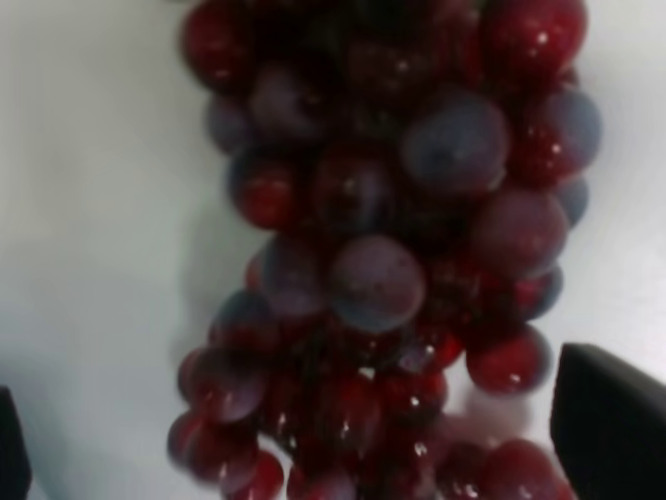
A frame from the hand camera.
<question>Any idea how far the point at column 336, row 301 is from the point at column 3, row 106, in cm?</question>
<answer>11.8 cm or so.</answer>
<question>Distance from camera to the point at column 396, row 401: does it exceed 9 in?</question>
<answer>No.</answer>
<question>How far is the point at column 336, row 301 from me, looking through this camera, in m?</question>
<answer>It's about 0.113 m away.</answer>
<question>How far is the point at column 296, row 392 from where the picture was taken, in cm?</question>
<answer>Close to 15.0 cm.</answer>
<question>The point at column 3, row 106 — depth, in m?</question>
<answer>0.173 m.</answer>
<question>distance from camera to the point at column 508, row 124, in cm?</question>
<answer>Close to 10.8 cm.</answer>
